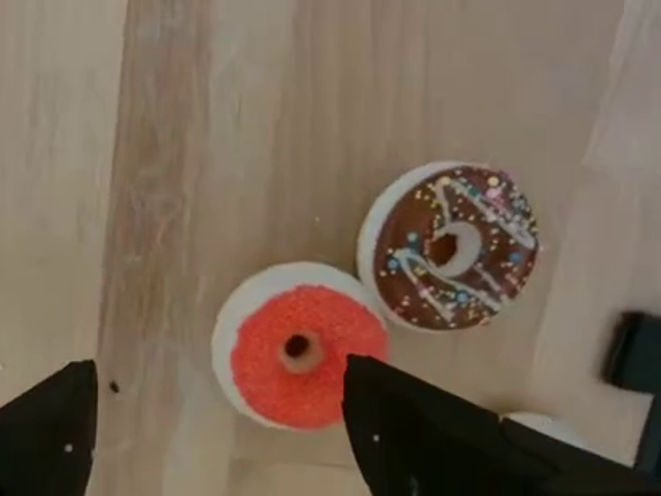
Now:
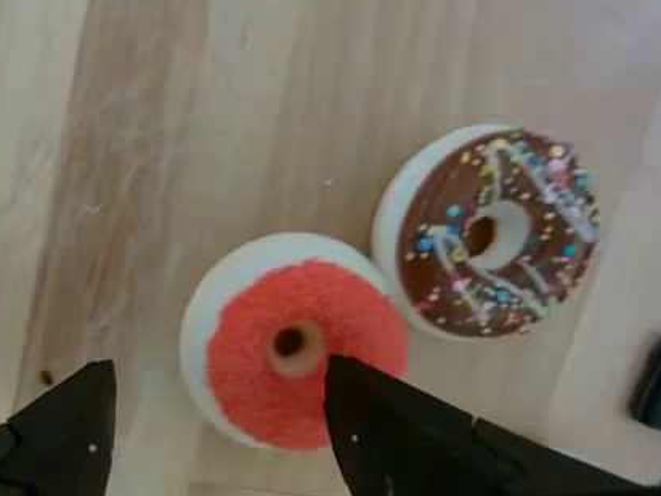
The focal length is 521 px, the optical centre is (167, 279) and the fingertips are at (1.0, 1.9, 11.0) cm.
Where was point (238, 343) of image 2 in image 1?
[253, 351]
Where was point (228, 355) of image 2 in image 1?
[247, 361]
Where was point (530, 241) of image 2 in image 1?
[482, 251]
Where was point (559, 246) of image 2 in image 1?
[504, 254]
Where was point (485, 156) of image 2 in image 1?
[434, 191]
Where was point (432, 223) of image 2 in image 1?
[397, 247]
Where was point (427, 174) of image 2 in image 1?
[391, 208]
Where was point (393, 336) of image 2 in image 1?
[373, 337]
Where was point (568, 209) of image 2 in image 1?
[508, 225]
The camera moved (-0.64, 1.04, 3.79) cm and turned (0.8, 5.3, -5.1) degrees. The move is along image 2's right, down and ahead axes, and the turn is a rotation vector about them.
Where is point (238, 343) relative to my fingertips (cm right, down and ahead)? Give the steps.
Same point in image 1: (253, 351)
Lens distortion: small
Without the rotation = (253, 351) rotated by (-0.8, -5.3, 5.1) degrees = (197, 363)
Disparity in x = 197 − 238 = -41 px
Pixels from centre = 197 − 167 = 30 px
Depth = (focal length × move right − pixels from centre × move ahead) / disparity = (521 × (-0.64) − 30 × 3.79) / (-41) = (-333.44 − 113.7) / (-41) = -447.14 / (-41) = 10.9 cm
Right of the camera = (x − centre x) × depth / focal length = (238 − 167) × 10.9 / 521 = 1.5 cm
Down from the camera = (y − centre y) × depth / focal length = (343 − 279) × 10.9 / 521 = 1.3 cm
From the fingertips = (right, down, depth) − fingertips = (1.5, 1.3, 10.9) − (1.0, 1.9, 11.0) = (0.5, -0.6, -0.1) cm
Would the fingertips close on that exact spot? yes
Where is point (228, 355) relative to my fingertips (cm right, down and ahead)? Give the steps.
Same point in image 1: (247, 361)
Lens distortion: small
Without the rotation = (247, 361) rotated by (-0.8, -5.3, 5.1) degrees = (191, 372)
Disparity in x = 191 − 228 = -37 px
Pixels from centre = 191 − 167 = 24 px
Depth = (focal length × move right − pixels from centre × move ahead) / disparity = (521 × (-0.64) − 24 × 3.79) / (-37) = (-333.44 − 90.96) / (-37) = -424.4 / (-37) = 11.5 cm
Right of the camera = (x − centre x) × depth / focal length = (228 − 167) × 11.5 / 521 = 1.3 cm
Down from the camera = (y − centre y) × depth / focal length = (355 − 279) × 11.5 / 521 = 1.7 cm
From the fingertips = (right, down, depth) − fingertips = (1.3, 1.7, 11.5) − (1.0, 1.9, 11.0) = (0.3, -0.2, 0.5) cm
Would the fingertips close on that exact spot? maybe
